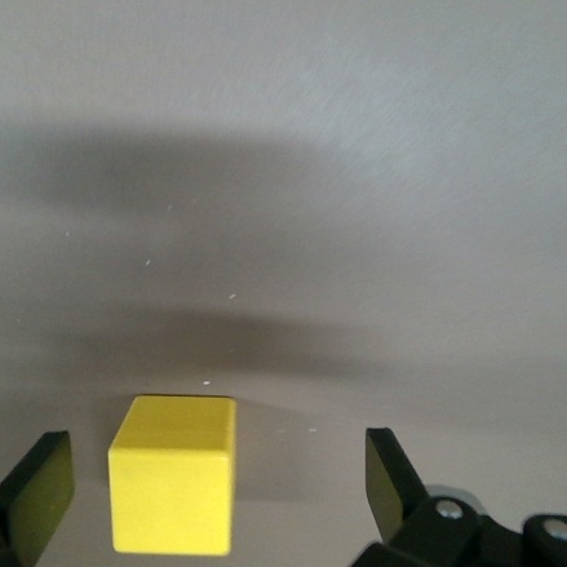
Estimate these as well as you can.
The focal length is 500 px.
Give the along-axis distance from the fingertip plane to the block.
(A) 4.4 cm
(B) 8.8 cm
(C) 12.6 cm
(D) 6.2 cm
A
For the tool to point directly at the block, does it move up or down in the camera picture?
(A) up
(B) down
B
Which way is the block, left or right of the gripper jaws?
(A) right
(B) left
B
